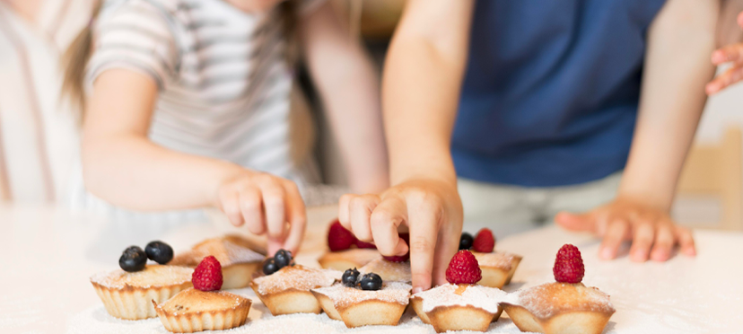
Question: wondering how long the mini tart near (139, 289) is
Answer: Around 0.065 meters

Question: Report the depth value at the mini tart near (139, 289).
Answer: Around 0.551 meters

